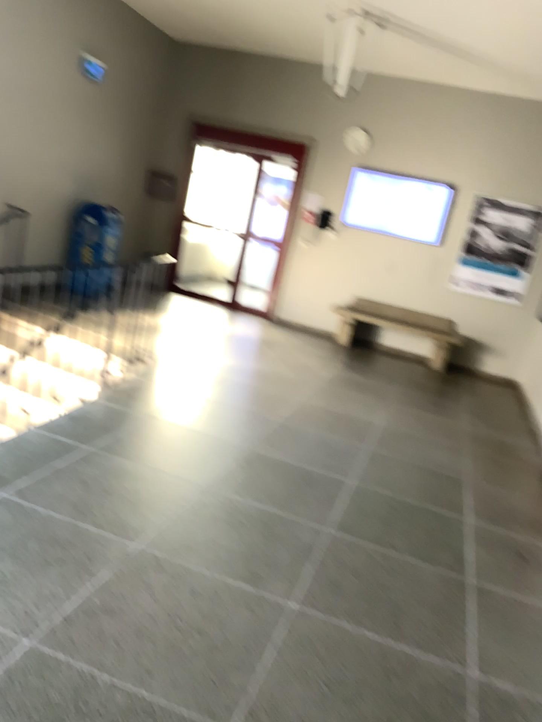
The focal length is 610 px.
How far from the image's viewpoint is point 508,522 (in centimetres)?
359

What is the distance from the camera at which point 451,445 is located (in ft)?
15.7

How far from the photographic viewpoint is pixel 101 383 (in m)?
4.35

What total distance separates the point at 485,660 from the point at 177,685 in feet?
3.86

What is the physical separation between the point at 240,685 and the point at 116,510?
1.10 m

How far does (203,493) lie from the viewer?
310cm

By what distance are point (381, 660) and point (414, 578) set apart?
634 mm

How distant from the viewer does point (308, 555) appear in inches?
107

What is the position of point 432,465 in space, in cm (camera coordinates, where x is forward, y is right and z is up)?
(426, 112, -74)

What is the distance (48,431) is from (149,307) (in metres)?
1.56

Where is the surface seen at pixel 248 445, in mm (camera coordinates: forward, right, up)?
(3879, -152, -553)

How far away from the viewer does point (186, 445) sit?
3660 mm

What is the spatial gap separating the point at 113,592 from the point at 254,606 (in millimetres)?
525

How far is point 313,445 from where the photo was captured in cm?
412

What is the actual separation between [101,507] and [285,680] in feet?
3.89

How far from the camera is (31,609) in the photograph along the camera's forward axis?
6.71 ft

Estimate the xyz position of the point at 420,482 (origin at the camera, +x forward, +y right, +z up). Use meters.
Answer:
(3.90, 0.95, -0.79)

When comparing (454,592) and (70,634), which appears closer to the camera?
(70,634)

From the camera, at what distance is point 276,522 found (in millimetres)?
2975
